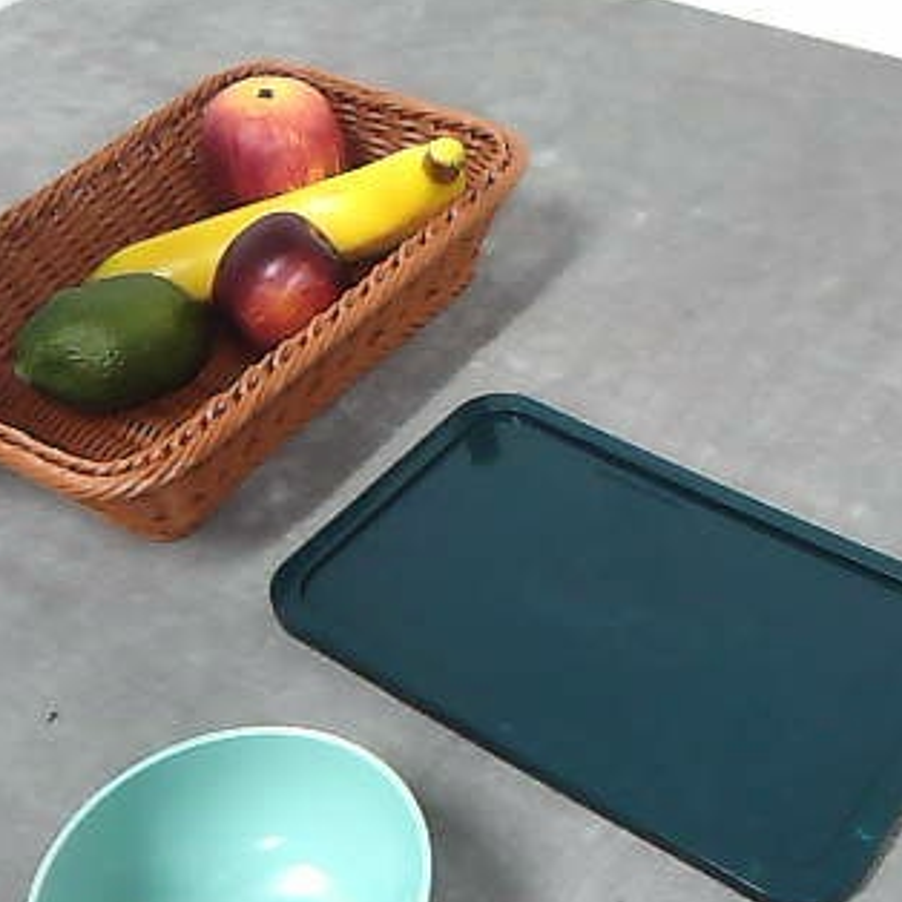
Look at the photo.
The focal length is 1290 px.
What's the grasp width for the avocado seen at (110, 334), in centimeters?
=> I'd put it at 5.9 cm.
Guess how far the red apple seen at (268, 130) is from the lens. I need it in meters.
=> Maybe 0.656 m.
